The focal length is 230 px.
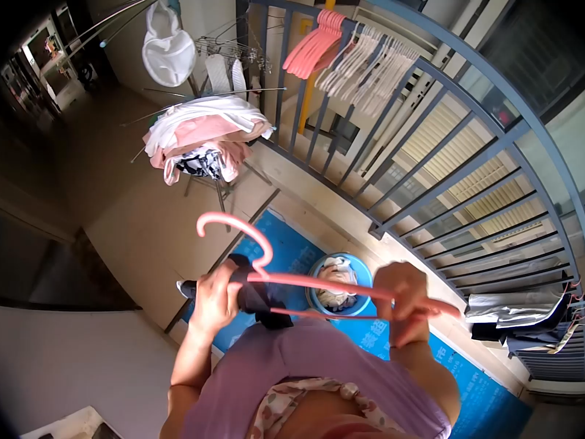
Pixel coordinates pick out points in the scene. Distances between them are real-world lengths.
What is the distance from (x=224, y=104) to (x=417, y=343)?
832 millimetres

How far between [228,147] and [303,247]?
85.6cm

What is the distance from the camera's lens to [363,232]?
1.42m

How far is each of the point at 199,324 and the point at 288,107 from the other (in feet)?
5.84

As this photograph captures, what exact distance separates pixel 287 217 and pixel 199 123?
93.0cm

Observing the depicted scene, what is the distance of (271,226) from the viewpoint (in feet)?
4.76

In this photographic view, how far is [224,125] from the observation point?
26.39 inches

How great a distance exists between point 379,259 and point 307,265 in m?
0.47

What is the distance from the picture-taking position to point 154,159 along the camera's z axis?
0.68m

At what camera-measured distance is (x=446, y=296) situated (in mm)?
1243

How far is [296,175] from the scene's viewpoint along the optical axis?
1.43 m

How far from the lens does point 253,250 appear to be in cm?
138.5

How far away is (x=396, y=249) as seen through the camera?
134.0cm

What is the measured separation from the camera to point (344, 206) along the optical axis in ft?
4.49

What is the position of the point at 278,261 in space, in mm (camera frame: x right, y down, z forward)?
(-86, 262, 1380)

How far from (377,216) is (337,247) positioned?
1.152ft

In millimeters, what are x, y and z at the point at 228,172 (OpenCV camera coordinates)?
(-238, -176, 801)

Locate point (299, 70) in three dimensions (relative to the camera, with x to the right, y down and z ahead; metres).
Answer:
(0.019, -0.487, 0.615)
